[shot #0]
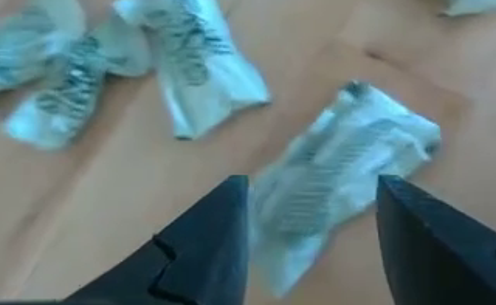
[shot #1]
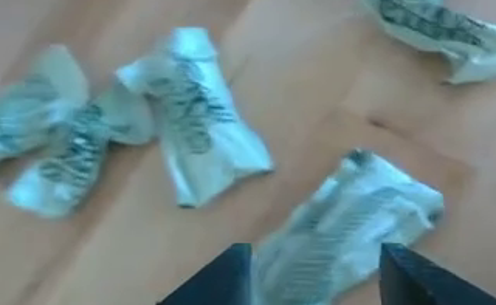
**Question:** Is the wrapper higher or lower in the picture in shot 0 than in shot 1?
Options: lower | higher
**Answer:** higher

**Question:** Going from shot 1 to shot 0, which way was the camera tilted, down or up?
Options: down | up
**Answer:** down

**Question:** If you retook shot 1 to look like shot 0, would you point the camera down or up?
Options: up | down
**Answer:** down

